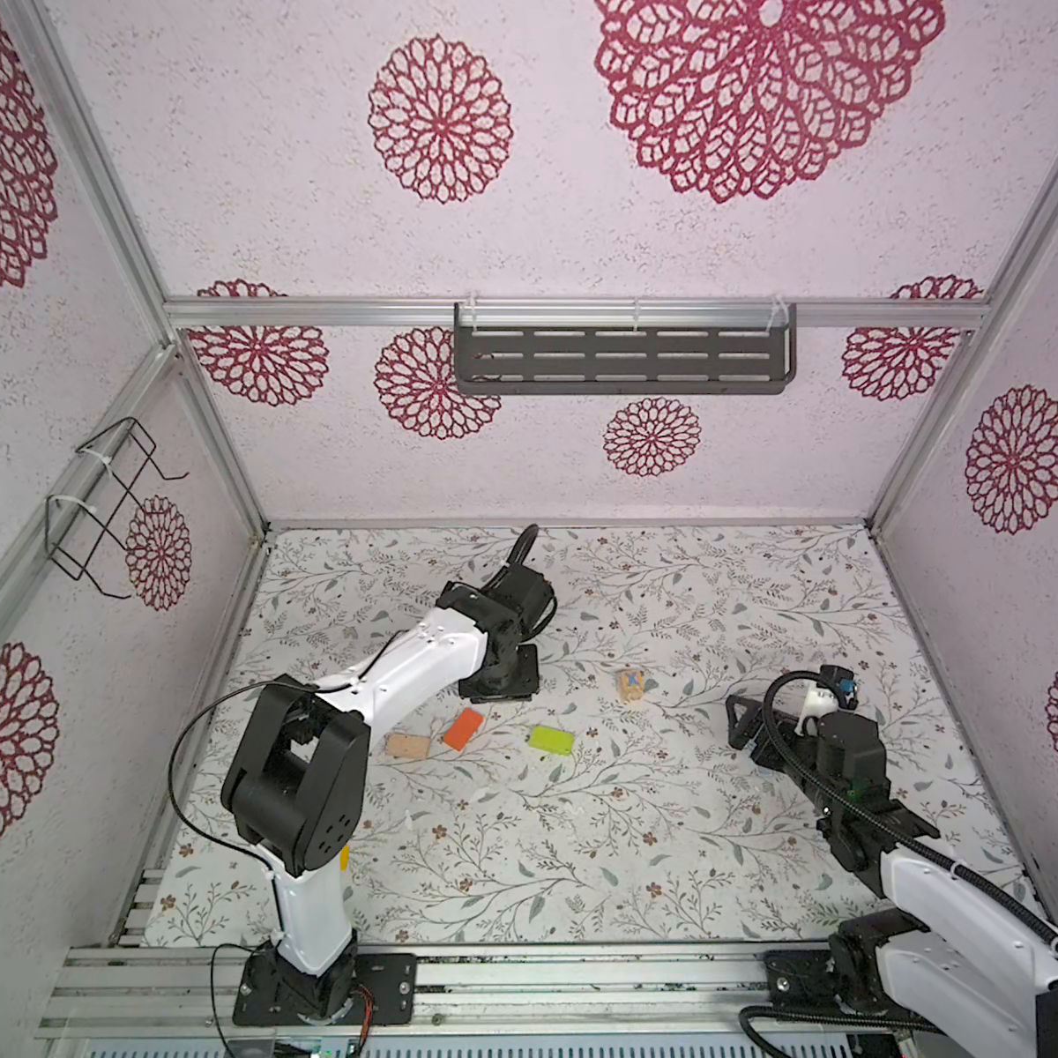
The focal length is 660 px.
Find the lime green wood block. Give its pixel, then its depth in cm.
(549, 739), 96.1 cm
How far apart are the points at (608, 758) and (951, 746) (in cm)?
50.1
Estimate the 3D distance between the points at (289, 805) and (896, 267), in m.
1.011
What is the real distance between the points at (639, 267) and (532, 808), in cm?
76.5
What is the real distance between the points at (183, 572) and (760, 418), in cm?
98.1
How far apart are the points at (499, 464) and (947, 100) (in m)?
0.773
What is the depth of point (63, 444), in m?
0.774
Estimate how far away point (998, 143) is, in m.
0.807
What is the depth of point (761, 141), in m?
0.799
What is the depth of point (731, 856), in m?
0.857
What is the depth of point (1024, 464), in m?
0.926
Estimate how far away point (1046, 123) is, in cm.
78.9
